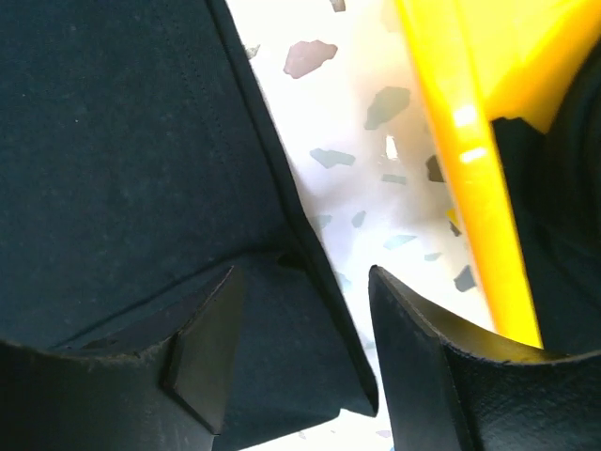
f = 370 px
Which half of the frame is the better place to drop a tool that must not touch the part of the yellow tray at pixel 501,58, right or left? left
If a grasp were aimed at the exact centre of this view, on which side of the black cloth at pixel 146,182 would the gripper close, right or left? right
To put the black cloth at pixel 146,182 dead centre, is aiming the camera a bit more to the right the correct fix? no
Which side border of the image, right or left, has less space between it and the yellow tray at pixel 501,58? right
